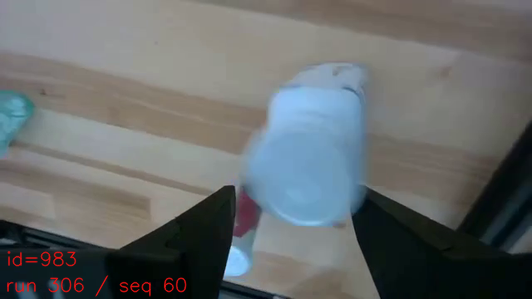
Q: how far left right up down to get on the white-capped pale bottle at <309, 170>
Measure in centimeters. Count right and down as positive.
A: 0.3, -1.8
